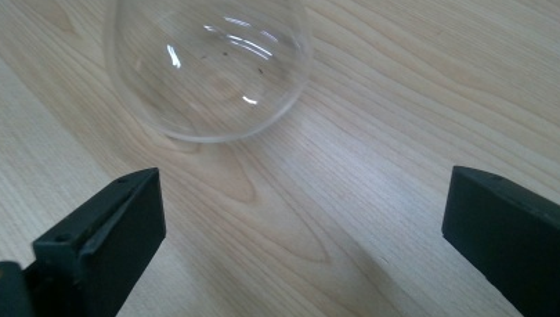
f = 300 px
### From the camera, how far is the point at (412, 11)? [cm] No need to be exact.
~19 centimetres

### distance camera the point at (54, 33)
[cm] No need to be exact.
~17 centimetres

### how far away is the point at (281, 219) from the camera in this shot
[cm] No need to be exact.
~13 centimetres

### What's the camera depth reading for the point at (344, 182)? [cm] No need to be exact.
~14 centimetres

